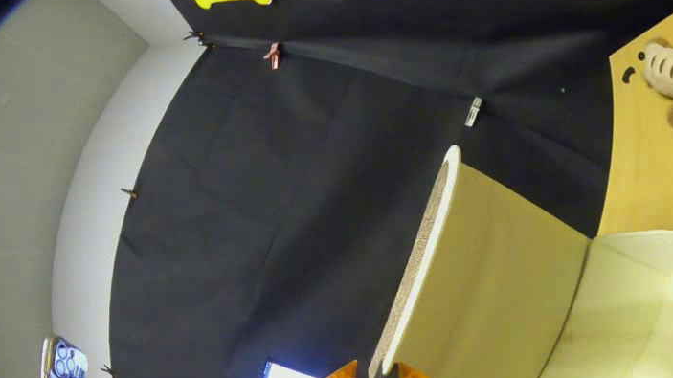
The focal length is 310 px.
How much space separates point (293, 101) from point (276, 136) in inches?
6.41

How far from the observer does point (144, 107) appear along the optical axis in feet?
4.70

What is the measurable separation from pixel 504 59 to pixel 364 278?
0.86 m

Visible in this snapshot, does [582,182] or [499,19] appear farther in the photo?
[582,182]

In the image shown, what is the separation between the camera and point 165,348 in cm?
97.4

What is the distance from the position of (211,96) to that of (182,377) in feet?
4.37

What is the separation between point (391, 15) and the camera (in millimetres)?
797

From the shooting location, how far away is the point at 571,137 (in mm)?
778

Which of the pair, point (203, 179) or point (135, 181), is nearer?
point (203, 179)

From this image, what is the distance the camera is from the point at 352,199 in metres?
0.94

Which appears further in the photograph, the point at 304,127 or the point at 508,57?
the point at 304,127

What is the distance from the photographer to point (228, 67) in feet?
4.20

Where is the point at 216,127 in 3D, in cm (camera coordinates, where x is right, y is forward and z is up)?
(-48.3, 118.8, 29.4)

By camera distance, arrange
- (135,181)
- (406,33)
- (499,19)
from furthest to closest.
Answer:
(135,181) → (406,33) → (499,19)

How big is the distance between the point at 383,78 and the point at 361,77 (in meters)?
0.08

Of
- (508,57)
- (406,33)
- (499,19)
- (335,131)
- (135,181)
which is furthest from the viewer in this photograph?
(135,181)

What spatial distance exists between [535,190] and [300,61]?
100.6 centimetres

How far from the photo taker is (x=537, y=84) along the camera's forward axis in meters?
0.77

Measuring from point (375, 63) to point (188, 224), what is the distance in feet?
3.09

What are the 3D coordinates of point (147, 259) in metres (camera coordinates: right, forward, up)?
(-0.792, 1.104, -0.292)

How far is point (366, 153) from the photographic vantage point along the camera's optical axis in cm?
97.5

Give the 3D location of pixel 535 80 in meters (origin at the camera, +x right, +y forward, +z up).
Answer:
(0.573, 0.762, 0.406)

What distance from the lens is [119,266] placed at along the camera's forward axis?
1.15 meters
